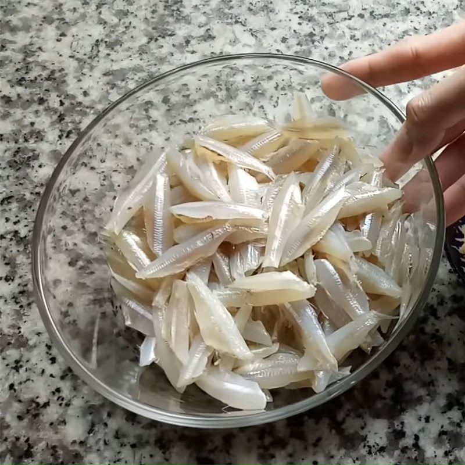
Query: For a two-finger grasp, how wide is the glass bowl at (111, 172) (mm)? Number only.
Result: 199
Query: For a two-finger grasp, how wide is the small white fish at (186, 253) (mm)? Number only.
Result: 11
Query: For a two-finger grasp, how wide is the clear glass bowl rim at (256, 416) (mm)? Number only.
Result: 185
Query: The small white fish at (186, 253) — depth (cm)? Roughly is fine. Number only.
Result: 46
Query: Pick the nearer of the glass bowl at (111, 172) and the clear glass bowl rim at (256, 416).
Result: clear glass bowl rim
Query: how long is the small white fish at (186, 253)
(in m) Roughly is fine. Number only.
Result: 0.05
